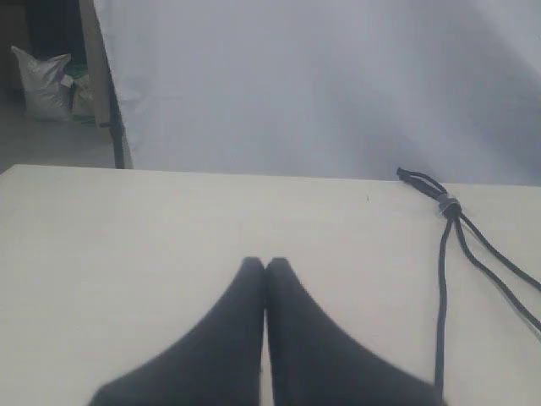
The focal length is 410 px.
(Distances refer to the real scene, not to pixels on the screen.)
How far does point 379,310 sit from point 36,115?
7.515 feet

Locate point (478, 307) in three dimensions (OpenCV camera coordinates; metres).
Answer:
(0.209, 0.122, 0.418)

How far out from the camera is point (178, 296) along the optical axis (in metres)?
0.406

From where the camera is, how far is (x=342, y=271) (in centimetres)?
45.7

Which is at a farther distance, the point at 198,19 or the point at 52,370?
the point at 198,19

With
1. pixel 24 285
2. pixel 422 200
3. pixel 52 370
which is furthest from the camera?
pixel 422 200

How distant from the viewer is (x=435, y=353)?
36.2cm

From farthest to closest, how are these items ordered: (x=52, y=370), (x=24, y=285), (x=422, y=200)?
(x=422, y=200) > (x=24, y=285) > (x=52, y=370)

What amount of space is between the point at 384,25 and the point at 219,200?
371mm

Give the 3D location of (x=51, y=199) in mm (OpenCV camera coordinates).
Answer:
(-291, 20, 560)

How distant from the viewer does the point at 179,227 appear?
51.7 centimetres

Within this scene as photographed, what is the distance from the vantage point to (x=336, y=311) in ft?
1.314

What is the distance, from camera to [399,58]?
67.0 centimetres

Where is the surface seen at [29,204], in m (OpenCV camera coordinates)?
(-0.311, 0.026, 0.546)

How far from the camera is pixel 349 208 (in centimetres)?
58.6

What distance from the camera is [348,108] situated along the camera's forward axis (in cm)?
70.0

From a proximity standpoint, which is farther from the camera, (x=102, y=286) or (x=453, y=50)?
(x=453, y=50)

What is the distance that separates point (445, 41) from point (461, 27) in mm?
28

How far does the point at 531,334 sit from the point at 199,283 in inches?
12.51

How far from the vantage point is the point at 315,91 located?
68.8cm

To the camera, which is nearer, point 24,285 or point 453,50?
point 24,285

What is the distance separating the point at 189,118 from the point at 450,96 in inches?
17.15

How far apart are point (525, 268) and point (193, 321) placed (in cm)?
38.0
